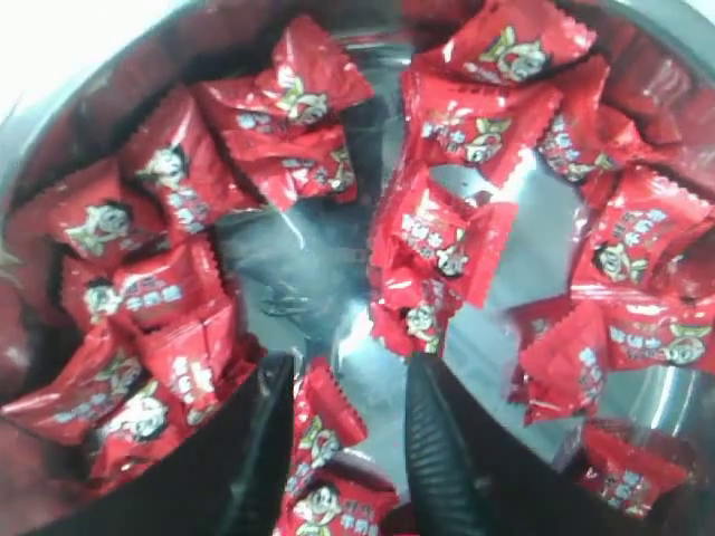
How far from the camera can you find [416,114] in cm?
15.1

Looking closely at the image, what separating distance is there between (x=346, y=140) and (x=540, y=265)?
0.236 ft

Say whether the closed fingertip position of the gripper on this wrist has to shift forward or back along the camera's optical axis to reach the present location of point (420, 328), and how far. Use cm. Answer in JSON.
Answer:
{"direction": "forward", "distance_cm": 3.9}

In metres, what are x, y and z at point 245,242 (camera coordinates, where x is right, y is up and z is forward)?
(-0.034, 0.001, 0.170)

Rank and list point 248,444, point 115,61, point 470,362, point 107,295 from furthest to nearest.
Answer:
point 470,362 > point 107,295 > point 115,61 > point 248,444

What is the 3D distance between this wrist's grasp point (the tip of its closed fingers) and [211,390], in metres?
0.055

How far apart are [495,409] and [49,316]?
14.4cm

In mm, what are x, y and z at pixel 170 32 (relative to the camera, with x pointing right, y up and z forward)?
(-42, 48, 125)

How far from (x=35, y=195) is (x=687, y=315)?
0.176 meters

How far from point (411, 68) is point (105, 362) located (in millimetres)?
116

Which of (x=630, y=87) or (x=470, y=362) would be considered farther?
(x=470, y=362)

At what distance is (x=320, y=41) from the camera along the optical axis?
0.138 m

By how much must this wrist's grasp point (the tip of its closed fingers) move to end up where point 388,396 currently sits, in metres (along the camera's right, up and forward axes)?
(0.011, -0.018, 0.062)

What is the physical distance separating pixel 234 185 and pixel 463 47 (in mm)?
70

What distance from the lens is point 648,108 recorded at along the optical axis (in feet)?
0.472

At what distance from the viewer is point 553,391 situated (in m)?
0.161

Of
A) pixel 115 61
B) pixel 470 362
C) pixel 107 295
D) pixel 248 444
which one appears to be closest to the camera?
pixel 248 444

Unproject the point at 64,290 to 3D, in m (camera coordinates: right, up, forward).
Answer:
(-0.083, -0.013, 0.158)

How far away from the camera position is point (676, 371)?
0.175 m

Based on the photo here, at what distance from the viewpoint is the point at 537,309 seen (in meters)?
0.175

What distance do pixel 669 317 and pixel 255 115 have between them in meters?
0.128

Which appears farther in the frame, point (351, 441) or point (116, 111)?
point (351, 441)

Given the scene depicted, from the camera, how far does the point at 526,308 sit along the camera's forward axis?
177 millimetres

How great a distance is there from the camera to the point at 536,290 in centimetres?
17.5

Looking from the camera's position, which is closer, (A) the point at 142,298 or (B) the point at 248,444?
(B) the point at 248,444

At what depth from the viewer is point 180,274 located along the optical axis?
0.159m

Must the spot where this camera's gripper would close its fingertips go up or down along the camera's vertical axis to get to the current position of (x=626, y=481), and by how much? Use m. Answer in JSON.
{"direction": "down", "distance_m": 0.042}
